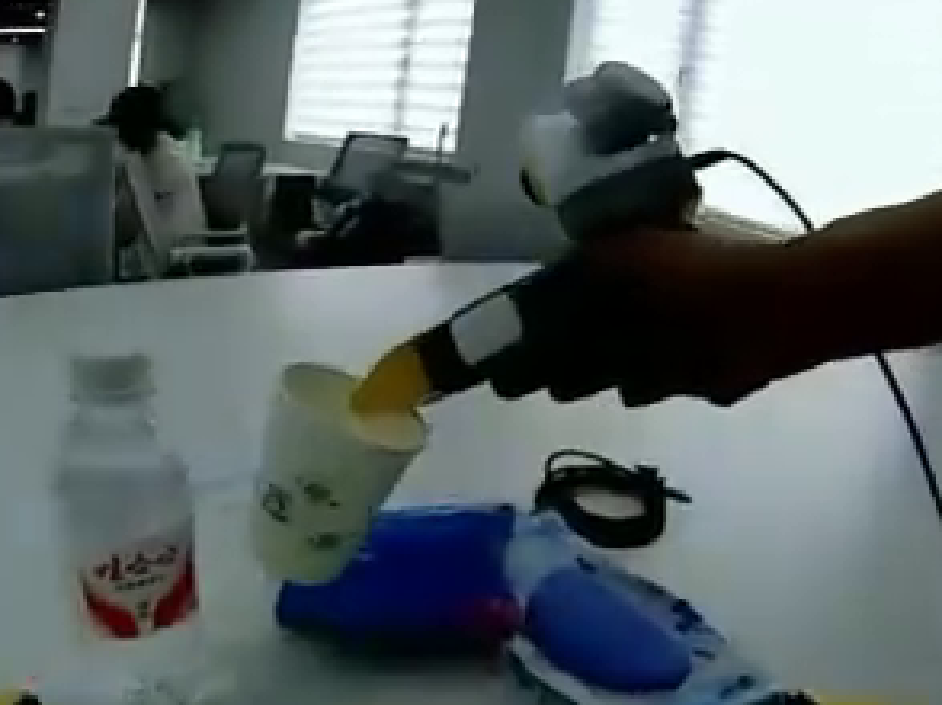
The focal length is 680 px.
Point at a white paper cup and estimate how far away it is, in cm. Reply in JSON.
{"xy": [334, 463], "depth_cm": 26.8}
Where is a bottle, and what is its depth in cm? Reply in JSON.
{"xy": [123, 485], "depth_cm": 22.4}
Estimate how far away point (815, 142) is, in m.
2.008
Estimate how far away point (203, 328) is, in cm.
73.7
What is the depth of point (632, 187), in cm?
24.9
